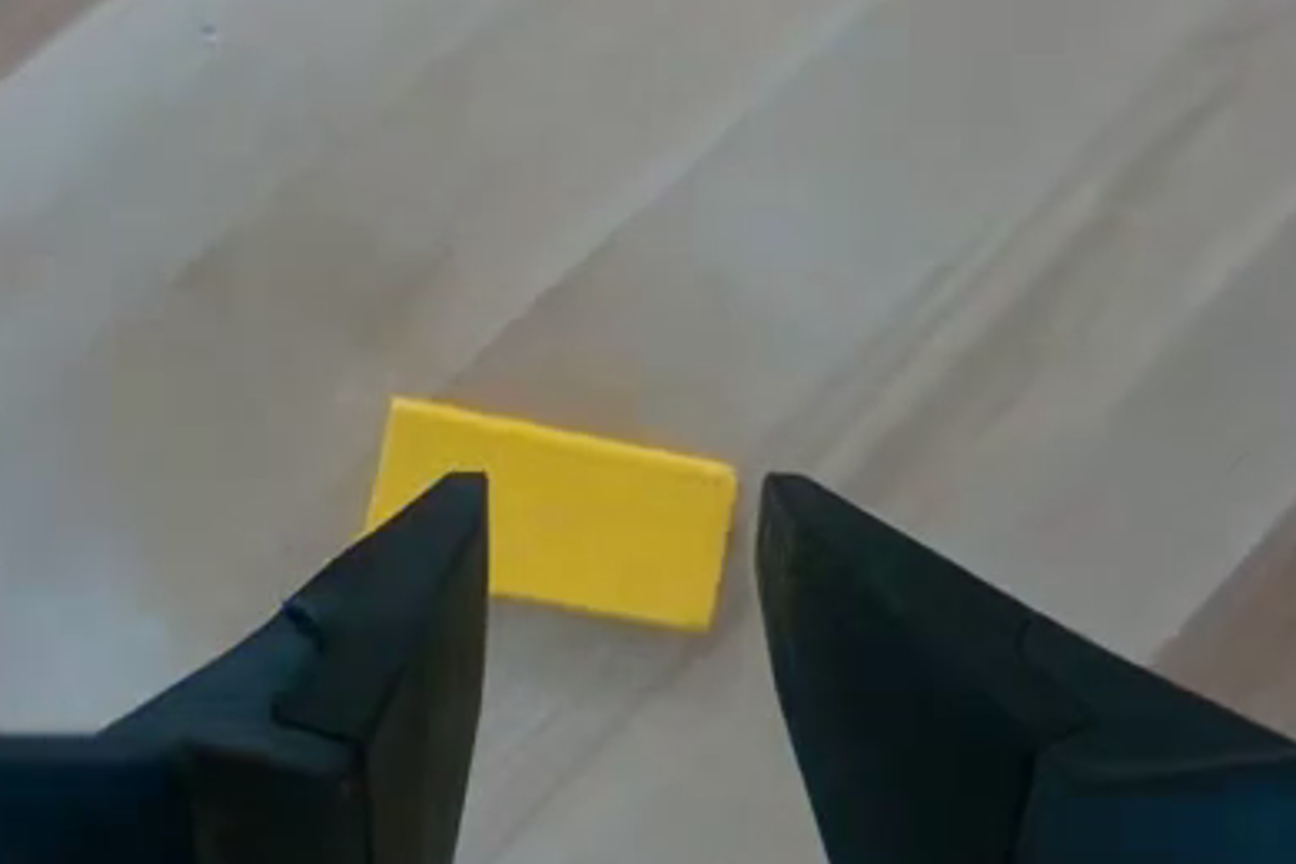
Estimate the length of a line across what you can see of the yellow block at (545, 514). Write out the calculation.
Physical size: about 6.1 cm
Edge pixels: (375, 480), (724, 550)
Apparent size = sqrt((724 - 375)^2 + (550 - 480)^2) = 356 px
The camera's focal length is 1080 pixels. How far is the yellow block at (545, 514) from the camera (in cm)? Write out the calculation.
Depth = focal length * physical size / apparent size = 1080 * 6.1 / 356 = 18.5 cm
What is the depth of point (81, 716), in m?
0.19
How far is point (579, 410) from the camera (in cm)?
19.8
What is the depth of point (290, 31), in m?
0.19
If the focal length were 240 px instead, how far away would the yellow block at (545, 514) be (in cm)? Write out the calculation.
Depth = focal length * physical size / apparent size = 240 * 6.1 / 356 = 4.1 cm
